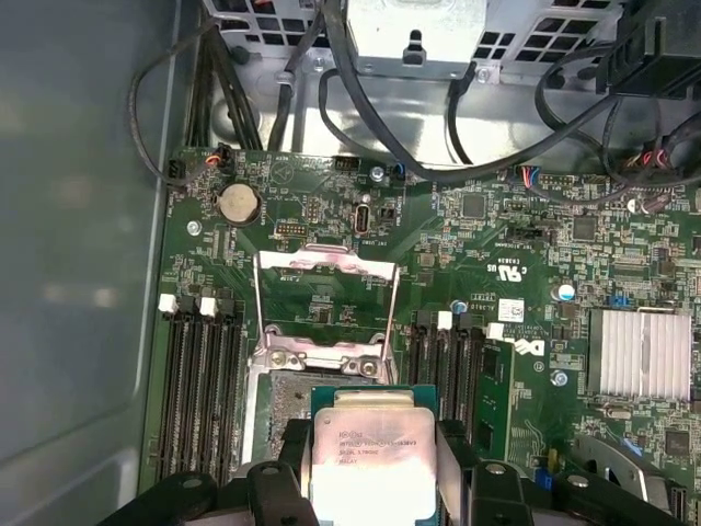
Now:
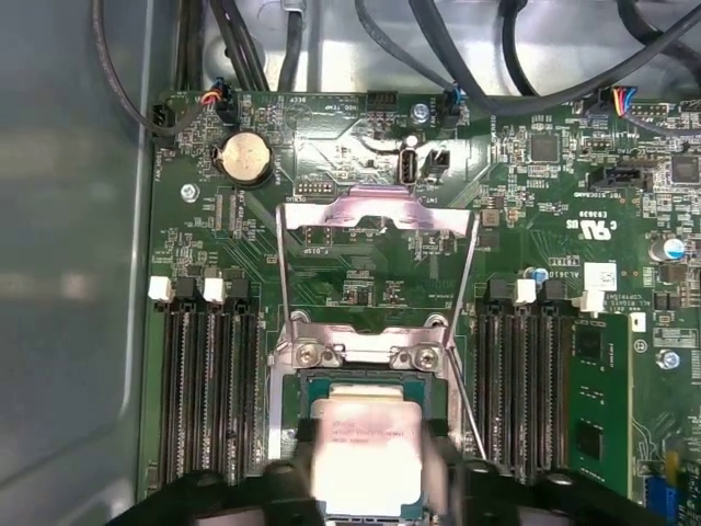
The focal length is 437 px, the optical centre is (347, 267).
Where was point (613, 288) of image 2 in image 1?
[521, 320]
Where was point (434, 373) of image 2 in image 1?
[374, 378]
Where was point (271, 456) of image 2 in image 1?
[246, 437]
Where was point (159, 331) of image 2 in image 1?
[165, 335]
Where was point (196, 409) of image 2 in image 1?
[190, 396]
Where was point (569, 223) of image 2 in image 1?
[489, 266]
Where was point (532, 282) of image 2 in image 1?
[450, 313]
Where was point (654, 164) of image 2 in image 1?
[559, 224]
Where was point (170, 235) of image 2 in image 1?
[177, 260]
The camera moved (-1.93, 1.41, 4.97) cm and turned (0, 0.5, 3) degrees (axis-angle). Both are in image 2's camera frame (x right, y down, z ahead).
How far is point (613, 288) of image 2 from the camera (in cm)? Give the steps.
In image 1: (521, 320)
Lens distortion: small
With the camera's turn undone = (521, 320) rotated by (0, -0.5, -3) degrees = (519, 311)
Parallax in x = 519 - 613 = -94 px
Pixels from centre = 519 - 347 = 172 px
Depth = (focal length * move right - pixels from centre * move ahead) / parallax = (437 * (-1.93) - 172 * 4.97) / (-94) = (-843.41 - 854.84) / (-94) = -1698.25 / (-94) = 18.1 cm
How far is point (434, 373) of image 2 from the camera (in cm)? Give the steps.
In image 1: (374, 378)
Lens distortion: small
With the camera's turn undone = (374, 378) rotated by (0, -0.5, -3) degrees = (376, 376)
Parallax in x = 376 - 434 = -58 px
Pixels from centre = 376 - 347 = 29 px
Depth = (focal length * move right - pixels from centre * move ahead) / parallax = (437 * (-1.93) - 29 * 4.97) / (-58) = (-843.41 - 144.13) / (-58) = -987.54 / (-58) = 17.0 cm
